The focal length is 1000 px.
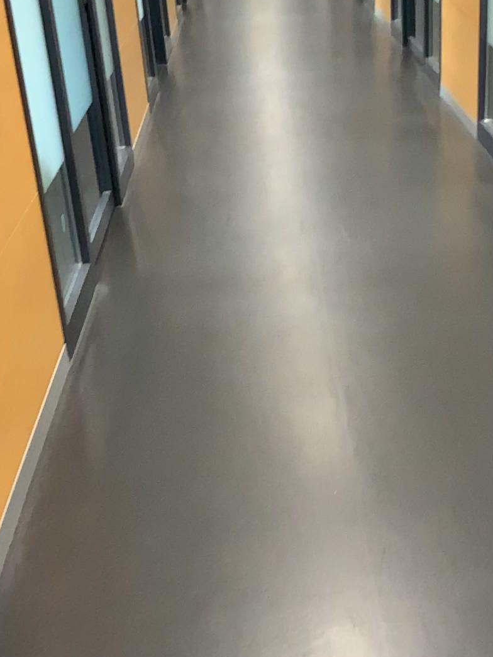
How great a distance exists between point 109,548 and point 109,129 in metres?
2.61

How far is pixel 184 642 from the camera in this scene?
207 centimetres

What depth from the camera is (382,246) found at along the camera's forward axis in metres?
3.91

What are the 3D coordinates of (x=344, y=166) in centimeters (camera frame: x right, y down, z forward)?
(48, -79, 481)

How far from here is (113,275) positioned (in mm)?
3896

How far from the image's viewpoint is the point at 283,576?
87.7 inches

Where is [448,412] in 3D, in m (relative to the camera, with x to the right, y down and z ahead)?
(0.57, 0.23, 2.79)

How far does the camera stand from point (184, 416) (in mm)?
2882

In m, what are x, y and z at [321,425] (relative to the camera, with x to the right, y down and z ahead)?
(0.21, 0.27, 2.78)

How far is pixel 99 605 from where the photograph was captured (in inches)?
86.7

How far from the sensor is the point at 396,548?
2.28 m

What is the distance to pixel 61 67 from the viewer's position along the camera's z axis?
350 cm

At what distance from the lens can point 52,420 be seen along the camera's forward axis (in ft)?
9.48
